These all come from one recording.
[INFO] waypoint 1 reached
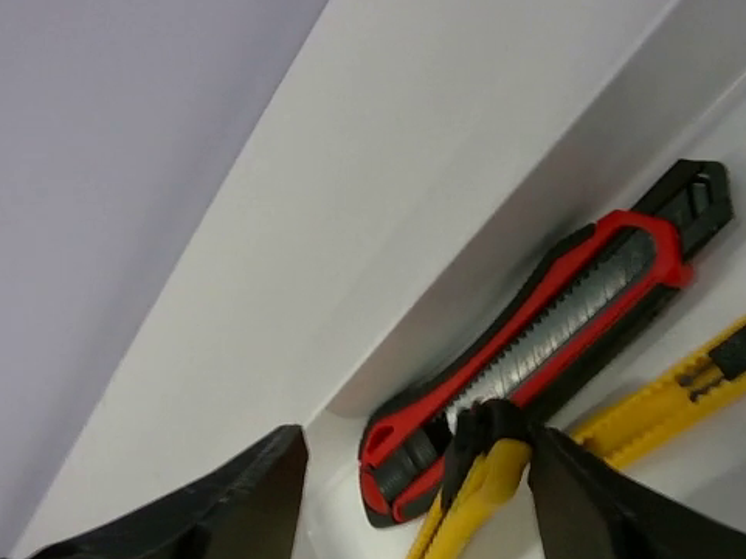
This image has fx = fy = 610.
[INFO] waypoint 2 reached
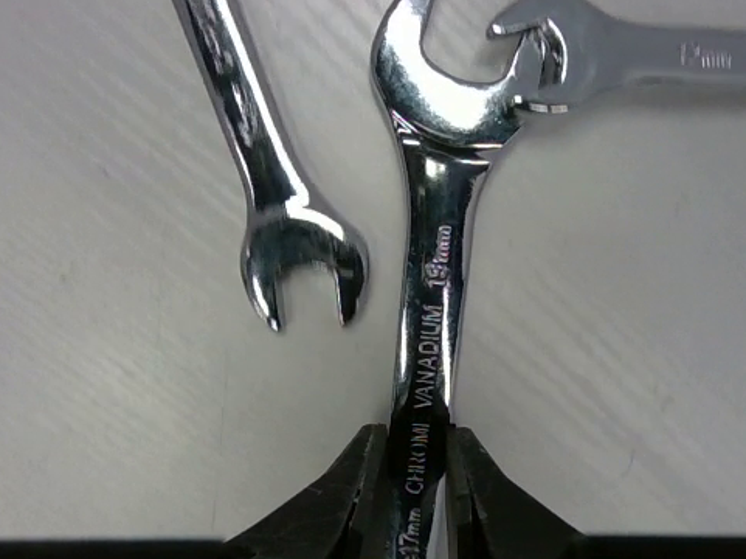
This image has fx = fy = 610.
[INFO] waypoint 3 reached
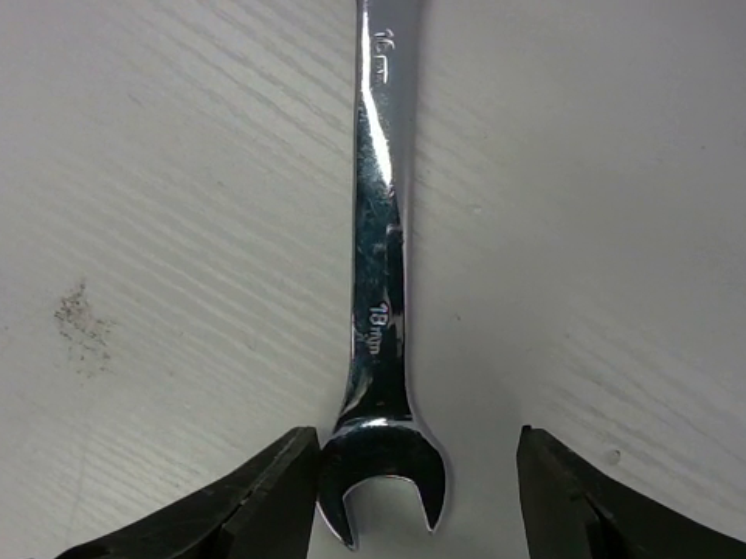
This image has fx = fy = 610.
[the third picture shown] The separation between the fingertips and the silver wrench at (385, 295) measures 1.4 inches.
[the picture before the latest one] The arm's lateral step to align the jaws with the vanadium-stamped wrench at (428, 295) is 0.1 inches to the right.
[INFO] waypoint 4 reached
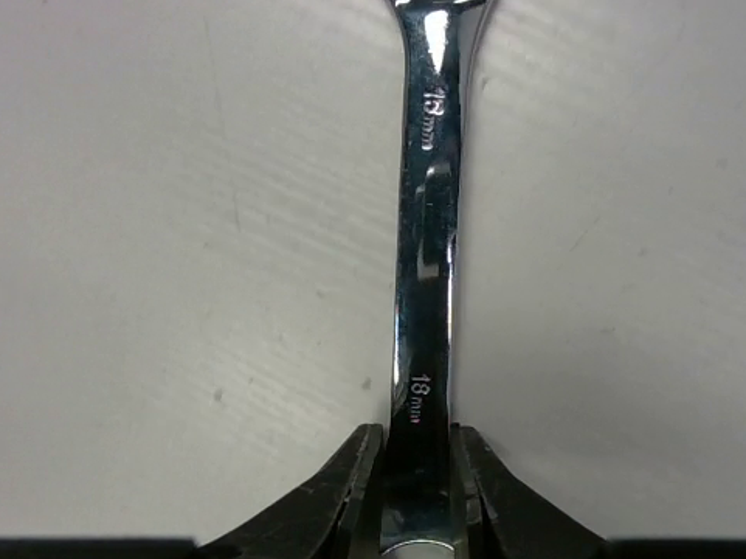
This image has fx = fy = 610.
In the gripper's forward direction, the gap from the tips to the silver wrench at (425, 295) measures 0.6 inches.
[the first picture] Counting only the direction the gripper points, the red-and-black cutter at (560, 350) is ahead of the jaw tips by 1.1 inches.
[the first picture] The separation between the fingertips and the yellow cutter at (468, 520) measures 1.2 inches.
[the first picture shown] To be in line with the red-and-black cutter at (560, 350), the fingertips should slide 1.6 inches to the right.
